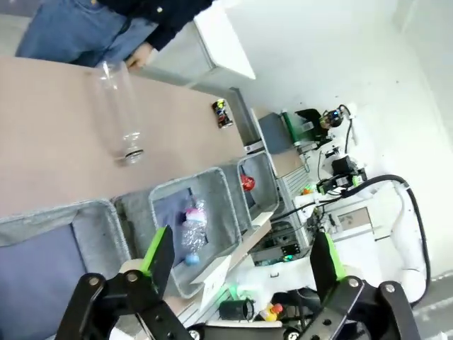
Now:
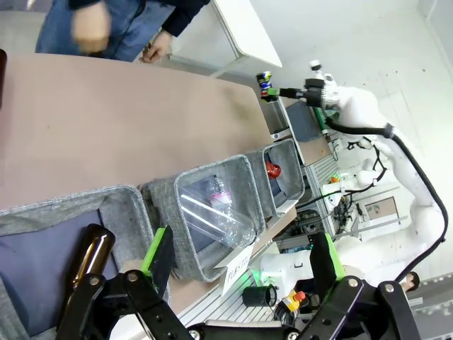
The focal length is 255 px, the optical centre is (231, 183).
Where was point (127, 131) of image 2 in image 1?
[101, 142]
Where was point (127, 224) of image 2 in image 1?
[100, 240]
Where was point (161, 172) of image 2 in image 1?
[135, 185]
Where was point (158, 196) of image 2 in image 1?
[132, 210]
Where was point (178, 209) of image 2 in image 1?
[153, 223]
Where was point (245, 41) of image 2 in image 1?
[219, 54]
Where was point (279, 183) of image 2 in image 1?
[253, 196]
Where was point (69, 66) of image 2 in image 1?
[44, 73]
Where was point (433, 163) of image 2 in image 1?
[406, 172]
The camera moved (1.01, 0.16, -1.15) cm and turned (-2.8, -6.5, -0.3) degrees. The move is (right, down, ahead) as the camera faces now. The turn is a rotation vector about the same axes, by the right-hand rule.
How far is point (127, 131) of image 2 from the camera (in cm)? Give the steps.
Same point in image 1: (101, 142)
Lens distortion: too large to triangulate
Depth by eye: about 57.5 cm
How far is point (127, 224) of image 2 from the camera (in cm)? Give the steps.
Same point in image 1: (100, 240)
Lens distortion: too large to triangulate
Depth by eye: about 44.0 cm
